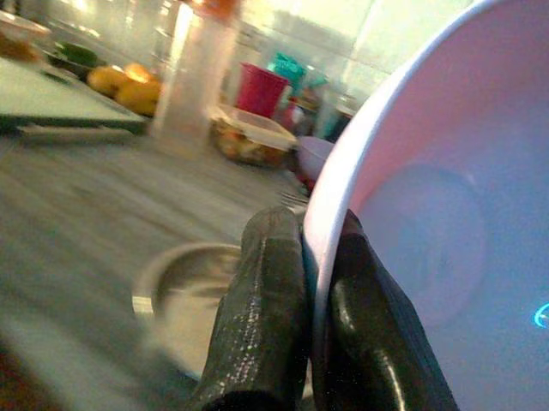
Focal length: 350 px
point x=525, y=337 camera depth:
139 millimeters
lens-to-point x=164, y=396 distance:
172 millimeters
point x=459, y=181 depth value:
130 millimeters
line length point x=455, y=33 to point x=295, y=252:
54 millimeters
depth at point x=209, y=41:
467 millimeters
